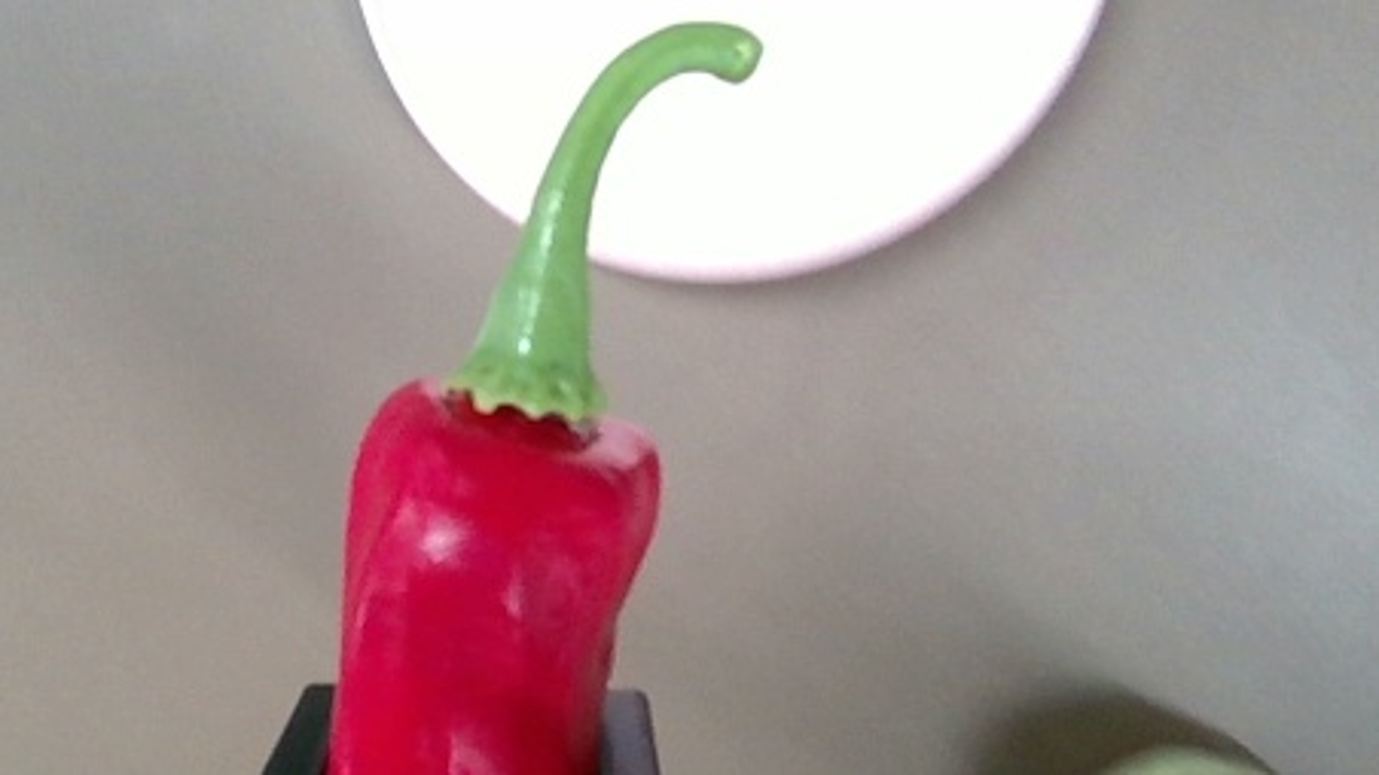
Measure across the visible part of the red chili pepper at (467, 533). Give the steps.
True span: about 3.2 cm
Endpoints: (349, 511), (643, 566)
Apparent span = sqrt((643 - 349)^2 + (566 - 511)^2) = 299 px
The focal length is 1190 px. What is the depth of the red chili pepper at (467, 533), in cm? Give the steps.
Distance = focal length * true span / apparent span = 1190 * 3.2 / 299 = 12.7 cm
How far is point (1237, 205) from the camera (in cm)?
30.7
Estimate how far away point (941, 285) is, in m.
0.323
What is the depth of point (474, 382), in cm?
12.8
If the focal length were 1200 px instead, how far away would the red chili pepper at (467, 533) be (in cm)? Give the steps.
Distance = focal length * true span / apparent span = 1200 * 3.2 / 299 = 12.8 cm
